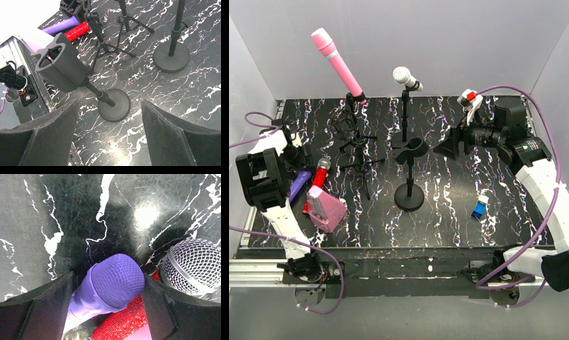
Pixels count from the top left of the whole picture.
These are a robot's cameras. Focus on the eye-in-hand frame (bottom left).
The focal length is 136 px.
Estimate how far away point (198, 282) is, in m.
0.108
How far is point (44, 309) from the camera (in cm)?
7.9
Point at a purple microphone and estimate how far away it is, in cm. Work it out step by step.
Location: (117, 279)
Opposite edges: (87, 270), (108, 313)
Span in the image = sqrt((108 - 87)^2 + (313 - 270)^2) = 48 px
Real span: about 4.2 cm
Depth = focal length * real span / span in the image = 136 * 4.2 / 48 = 11.9 cm
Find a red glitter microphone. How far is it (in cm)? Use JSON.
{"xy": [121, 324], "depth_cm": 17.3}
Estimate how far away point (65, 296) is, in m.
0.120
